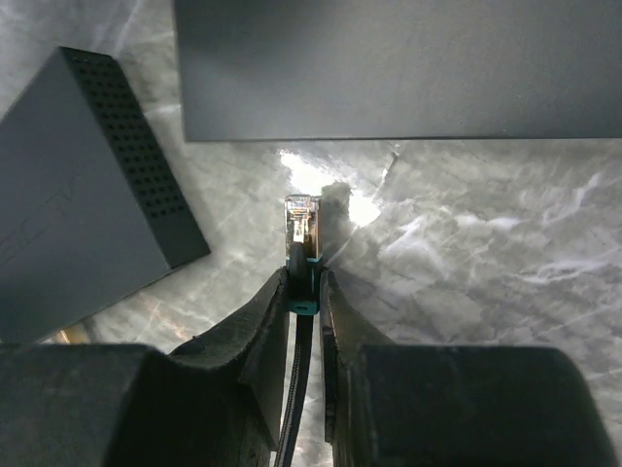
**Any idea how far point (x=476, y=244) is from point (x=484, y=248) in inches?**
0.1 inches.

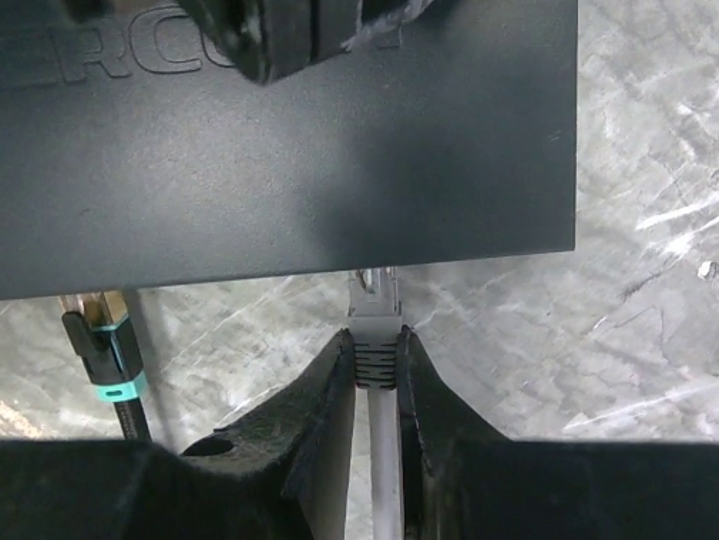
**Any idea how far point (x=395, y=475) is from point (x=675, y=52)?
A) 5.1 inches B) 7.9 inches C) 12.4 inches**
A) 5.1 inches

